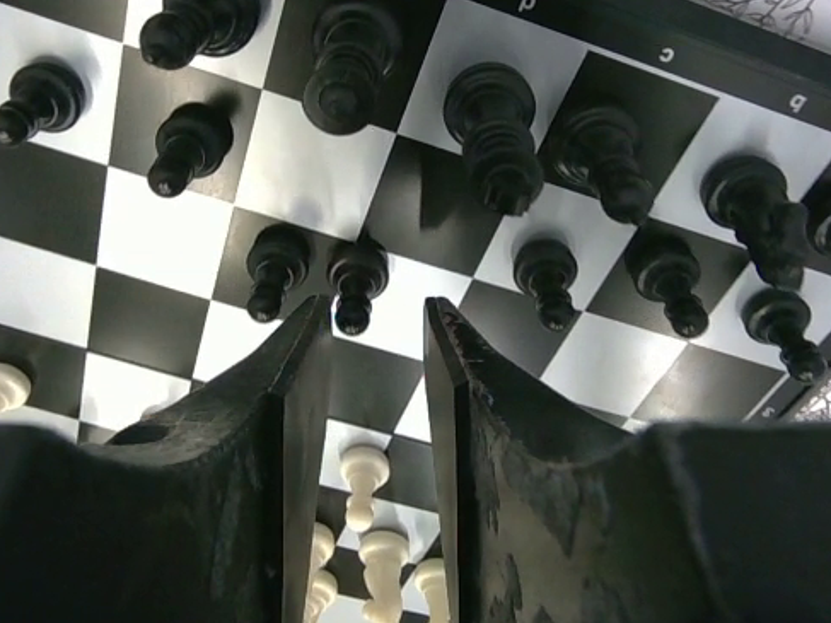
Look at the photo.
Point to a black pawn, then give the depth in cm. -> x=357, y=284, 16.4 cm
